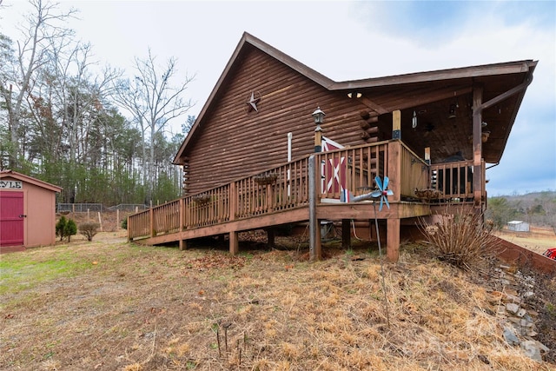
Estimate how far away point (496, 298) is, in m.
3.117
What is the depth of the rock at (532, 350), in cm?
228.3
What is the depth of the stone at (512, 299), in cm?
309.8
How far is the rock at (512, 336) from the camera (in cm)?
240.6
